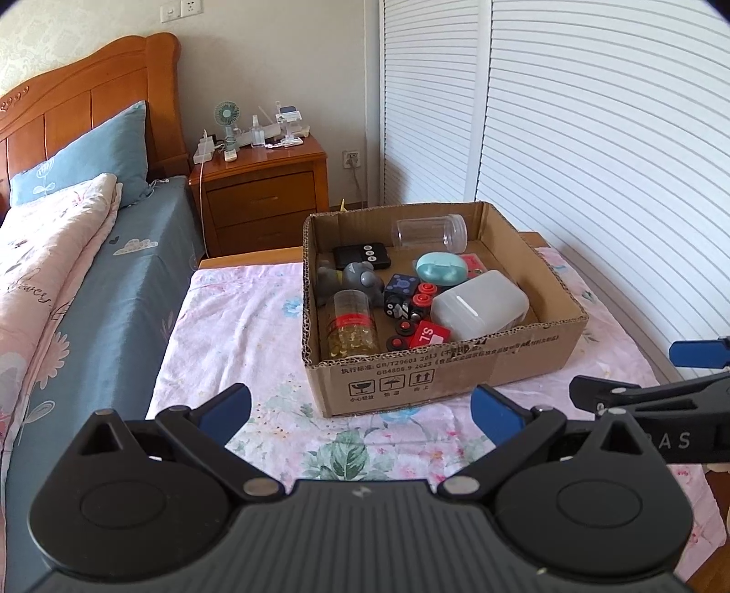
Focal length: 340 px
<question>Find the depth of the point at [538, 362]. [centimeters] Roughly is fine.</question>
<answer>approx. 28 centimeters</answer>
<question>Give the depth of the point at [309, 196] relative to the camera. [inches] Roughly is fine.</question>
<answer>approx. 45 inches</answer>
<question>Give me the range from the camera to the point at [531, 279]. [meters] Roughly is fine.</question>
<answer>approx. 0.35 meters</answer>
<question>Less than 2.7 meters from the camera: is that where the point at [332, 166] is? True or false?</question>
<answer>true</answer>
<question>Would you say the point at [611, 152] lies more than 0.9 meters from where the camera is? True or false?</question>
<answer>false</answer>
